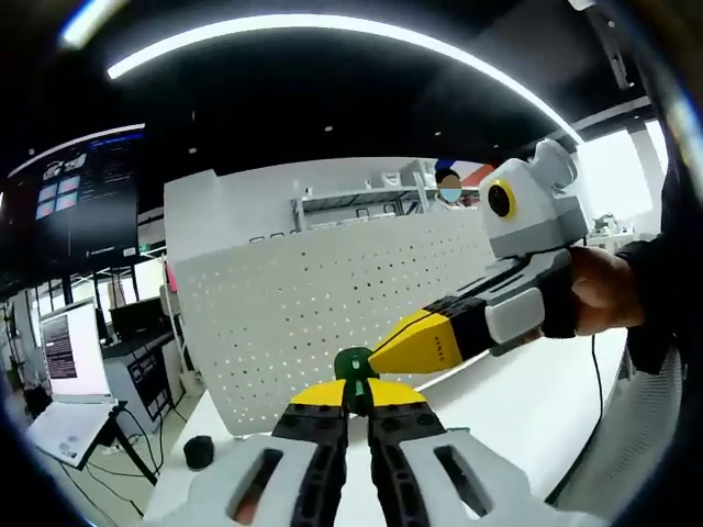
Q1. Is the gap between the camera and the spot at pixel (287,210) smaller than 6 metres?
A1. Yes.

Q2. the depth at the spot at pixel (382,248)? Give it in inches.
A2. 16.9 inches.

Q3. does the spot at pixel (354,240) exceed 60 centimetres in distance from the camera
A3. No.

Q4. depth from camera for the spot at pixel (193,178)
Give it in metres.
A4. 2.359 metres.

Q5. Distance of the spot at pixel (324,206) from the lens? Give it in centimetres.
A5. 274.9 centimetres.

